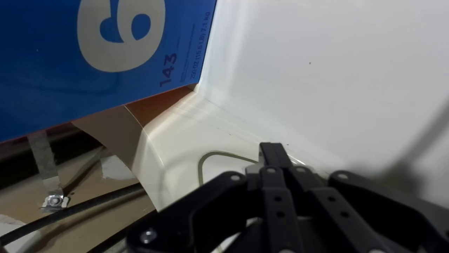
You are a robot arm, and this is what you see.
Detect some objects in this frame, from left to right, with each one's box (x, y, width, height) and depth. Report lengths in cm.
- blue cardboard box: [0, 0, 215, 142], 18.5 cm
- metal bracket: [27, 130, 42, 82], 62.0 cm

